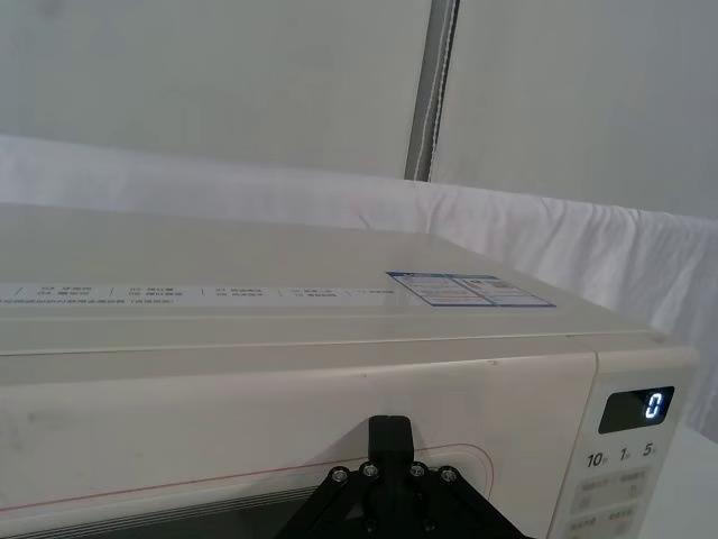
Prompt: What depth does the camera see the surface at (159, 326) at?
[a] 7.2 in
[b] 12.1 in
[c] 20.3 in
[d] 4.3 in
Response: a

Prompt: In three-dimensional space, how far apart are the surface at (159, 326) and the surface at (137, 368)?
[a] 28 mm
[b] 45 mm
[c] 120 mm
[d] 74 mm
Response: a

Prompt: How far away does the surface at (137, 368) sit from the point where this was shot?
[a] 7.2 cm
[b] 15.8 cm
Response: b

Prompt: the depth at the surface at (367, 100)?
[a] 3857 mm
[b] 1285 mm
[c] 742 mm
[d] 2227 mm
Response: c

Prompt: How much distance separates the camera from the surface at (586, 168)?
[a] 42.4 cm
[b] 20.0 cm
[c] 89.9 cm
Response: c

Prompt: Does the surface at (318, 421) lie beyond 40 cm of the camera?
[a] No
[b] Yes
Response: a

